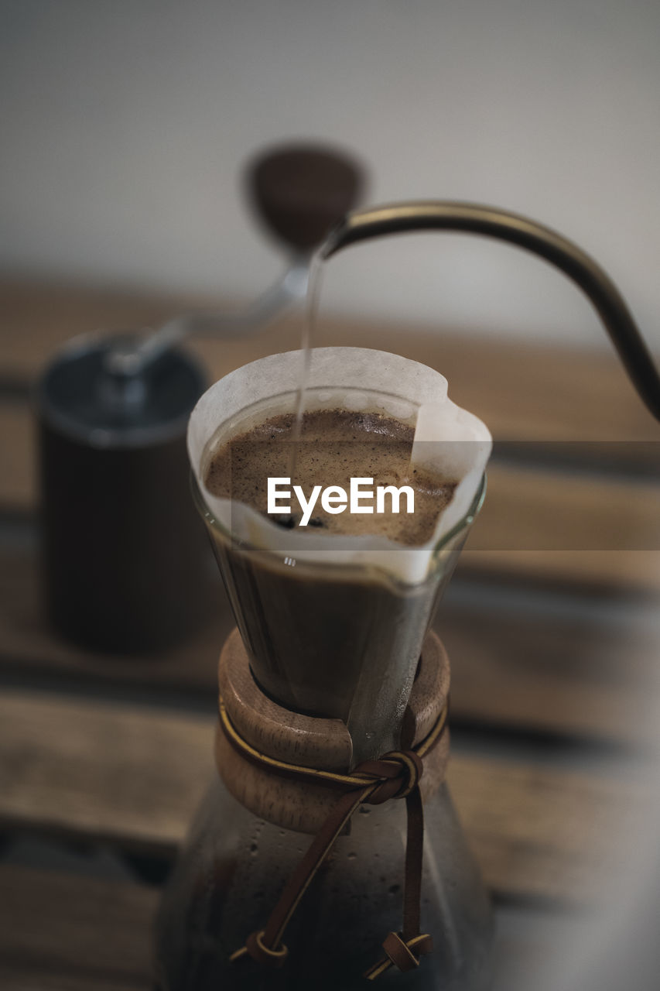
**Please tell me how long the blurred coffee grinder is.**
I'd say 8.0 inches.

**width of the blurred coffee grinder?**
I'd say 2.5 inches.

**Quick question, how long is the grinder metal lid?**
That's around 2.4 inches.

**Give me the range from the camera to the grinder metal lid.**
It's roughly 21.6 inches from the lens.

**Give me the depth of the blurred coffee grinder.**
Roughly 21.0 inches.

